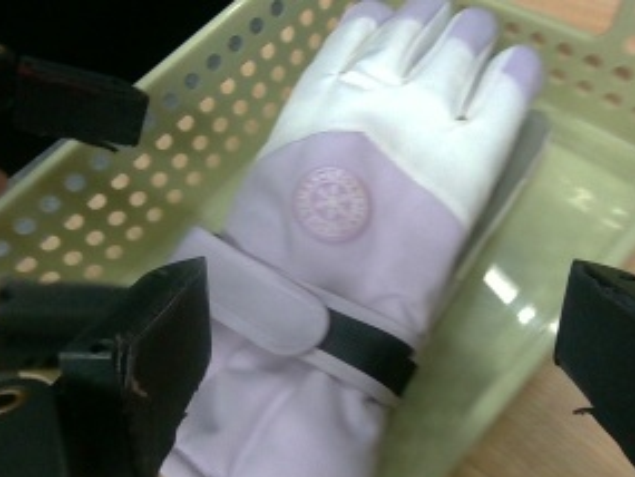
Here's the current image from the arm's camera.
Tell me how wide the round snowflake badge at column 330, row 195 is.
around 3 centimeters
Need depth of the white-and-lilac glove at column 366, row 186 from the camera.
around 19 centimeters
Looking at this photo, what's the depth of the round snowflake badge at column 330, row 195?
around 18 centimeters
